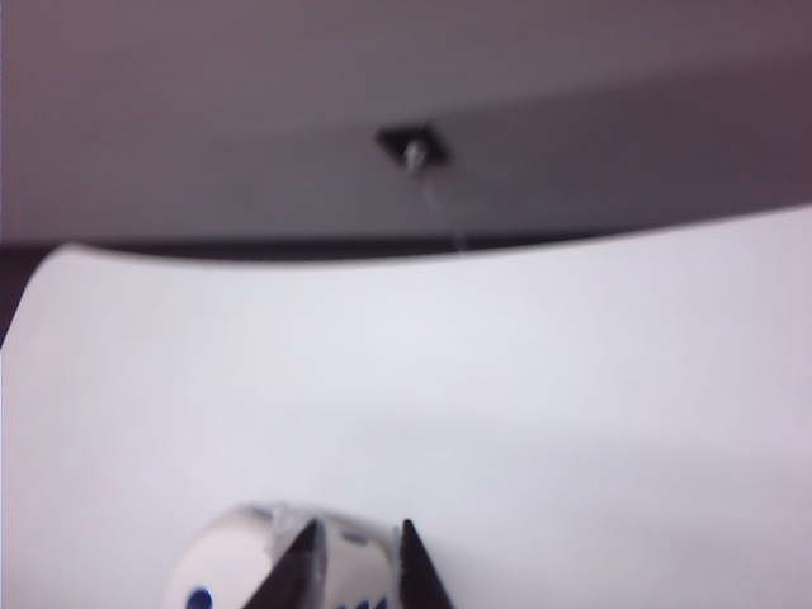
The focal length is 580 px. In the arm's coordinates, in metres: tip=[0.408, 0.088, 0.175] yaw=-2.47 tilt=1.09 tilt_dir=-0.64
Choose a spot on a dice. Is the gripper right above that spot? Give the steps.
Dice: pixel (241, 558)
Spot straight below the gripper: (602, 581)
Error right in the picture ~ -0.143 m
Error up in the picture ~ 0.006 m
Picture right, in the arm's axes = (cos(yaw), sin(yaw)) = (cos(-2.47), sin(-2.47)) = (-0.783, -0.622)
Picture up, in the arm's axes = (-sin(yaw), cos(yaw)) = (0.622, -0.783)
Move = error right * picture right + error up * picture up = -0.143 * (-0.783, -0.622) + 0.006 * (0.622, -0.783) = (0.116, 0.084) m
Goal = tip + move = (0.408, 0.088) + (0.116, 0.084) = (0.524, 0.172) m
Distance to move = sqrt(0.116**2 + 0.084**2) = 0.143 m
Lined up (within 0.02 m)? 0.143 >= 0.02, so no
